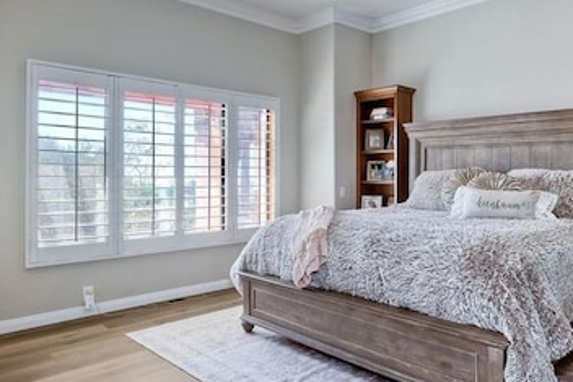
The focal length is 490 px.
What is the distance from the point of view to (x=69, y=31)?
4.24 metres

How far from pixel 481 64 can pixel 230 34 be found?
2.66 metres

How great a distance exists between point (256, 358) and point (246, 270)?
70 centimetres

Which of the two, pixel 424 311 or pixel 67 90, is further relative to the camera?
pixel 67 90

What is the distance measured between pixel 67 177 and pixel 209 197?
4.43ft

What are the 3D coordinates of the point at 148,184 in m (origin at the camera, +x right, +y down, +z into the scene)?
(-1.24, -0.07, 4.61)

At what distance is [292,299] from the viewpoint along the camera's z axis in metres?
3.37

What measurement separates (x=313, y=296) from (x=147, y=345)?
1.32 meters

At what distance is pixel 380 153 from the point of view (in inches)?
220

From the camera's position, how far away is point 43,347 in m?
3.68

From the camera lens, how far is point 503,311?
2185 mm

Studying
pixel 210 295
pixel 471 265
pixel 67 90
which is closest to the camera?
pixel 471 265

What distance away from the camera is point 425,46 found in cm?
530

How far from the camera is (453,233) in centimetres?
270

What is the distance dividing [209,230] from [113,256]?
98 cm

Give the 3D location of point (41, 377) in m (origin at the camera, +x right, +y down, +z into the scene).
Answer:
(-1.47, 1.13, 3.14)

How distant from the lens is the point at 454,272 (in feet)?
7.90

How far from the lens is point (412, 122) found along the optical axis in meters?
5.38

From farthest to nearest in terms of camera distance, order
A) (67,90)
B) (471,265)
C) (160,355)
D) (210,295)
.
(210,295) > (67,90) > (160,355) > (471,265)

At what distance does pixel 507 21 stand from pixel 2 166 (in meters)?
4.62

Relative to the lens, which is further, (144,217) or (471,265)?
(144,217)

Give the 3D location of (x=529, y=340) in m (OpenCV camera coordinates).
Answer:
(1.10, 0.67, 2.14)

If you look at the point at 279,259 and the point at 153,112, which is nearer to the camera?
the point at 279,259
